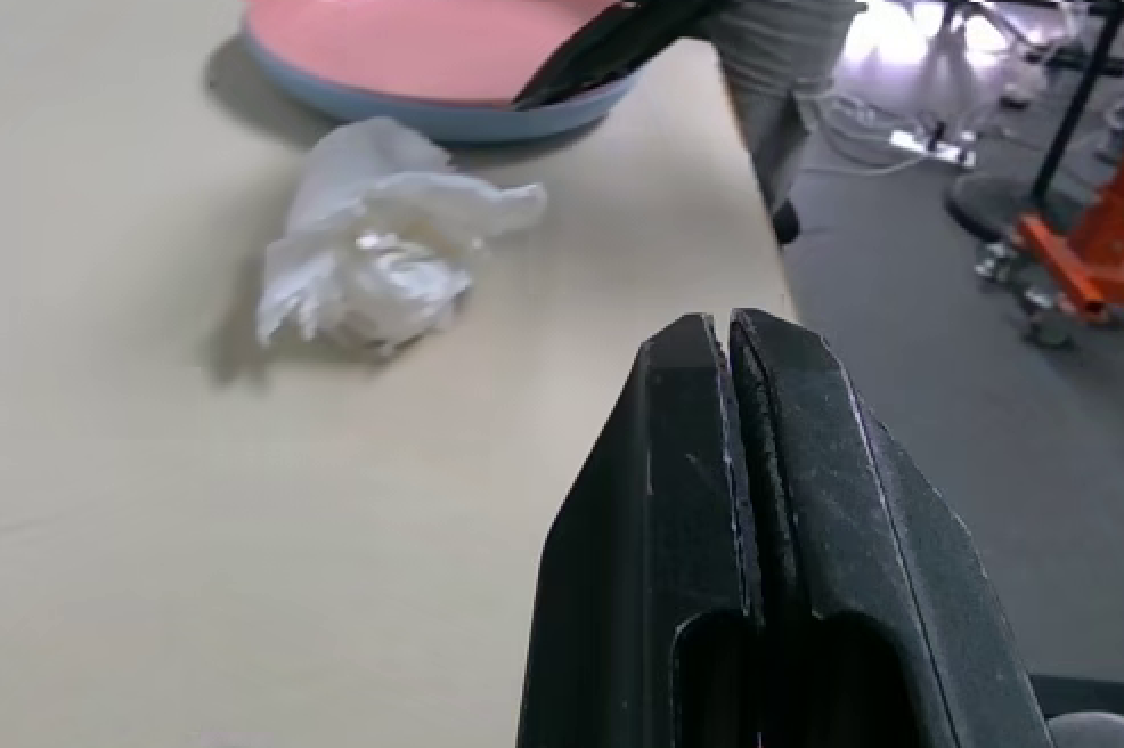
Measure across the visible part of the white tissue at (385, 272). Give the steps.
Real span ≈ 6.5 cm
Edges: (355, 341), (442, 148)
Span in the image = sqrt((442 - 355)^2 + (341 - 148)^2) = 212 px
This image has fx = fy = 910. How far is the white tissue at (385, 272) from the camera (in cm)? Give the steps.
Distance from the camera = focal length * real span / span in the image = 910 * 6.5 / 212 = 27.9 cm
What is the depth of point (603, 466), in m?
0.07
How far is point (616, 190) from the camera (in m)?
0.38
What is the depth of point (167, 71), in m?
0.40
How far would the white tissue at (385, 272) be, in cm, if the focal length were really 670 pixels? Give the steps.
Distance from the camera = focal length * real span / span in the image = 670 * 6.5 / 212 = 20.5 cm
